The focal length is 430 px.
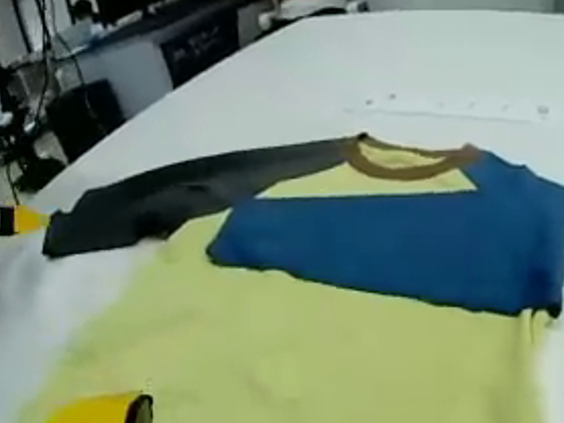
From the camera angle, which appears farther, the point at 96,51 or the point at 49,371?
the point at 96,51

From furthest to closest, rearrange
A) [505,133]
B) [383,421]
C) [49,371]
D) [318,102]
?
[318,102]
[505,133]
[49,371]
[383,421]

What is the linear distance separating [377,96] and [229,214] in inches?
11.44

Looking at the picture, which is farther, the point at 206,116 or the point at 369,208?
the point at 206,116

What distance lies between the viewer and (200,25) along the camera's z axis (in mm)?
2237

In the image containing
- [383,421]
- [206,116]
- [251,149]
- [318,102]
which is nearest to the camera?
[383,421]

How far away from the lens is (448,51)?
667 mm

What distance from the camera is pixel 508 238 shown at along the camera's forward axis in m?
0.286

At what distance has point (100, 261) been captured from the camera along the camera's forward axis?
16.85 inches

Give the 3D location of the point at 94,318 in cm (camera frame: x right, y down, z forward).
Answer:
(-17.4, 9.3, 35.5)

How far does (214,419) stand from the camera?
9.65 inches

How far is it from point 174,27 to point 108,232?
1.988 meters

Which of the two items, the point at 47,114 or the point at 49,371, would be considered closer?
the point at 49,371

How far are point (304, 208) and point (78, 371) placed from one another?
0.248 meters

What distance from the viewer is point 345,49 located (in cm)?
79.9

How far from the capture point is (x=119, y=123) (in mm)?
2540

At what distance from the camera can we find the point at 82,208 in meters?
0.514

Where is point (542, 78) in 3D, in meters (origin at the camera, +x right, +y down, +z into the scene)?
(0.362, -0.195, 0.508)

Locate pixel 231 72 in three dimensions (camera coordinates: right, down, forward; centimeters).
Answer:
(-11.6, -28.7, 86.5)

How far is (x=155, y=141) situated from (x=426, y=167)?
43.5 cm

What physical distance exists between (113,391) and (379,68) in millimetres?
605

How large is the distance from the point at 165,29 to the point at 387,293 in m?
2.190

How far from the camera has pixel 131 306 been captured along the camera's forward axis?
35.4cm
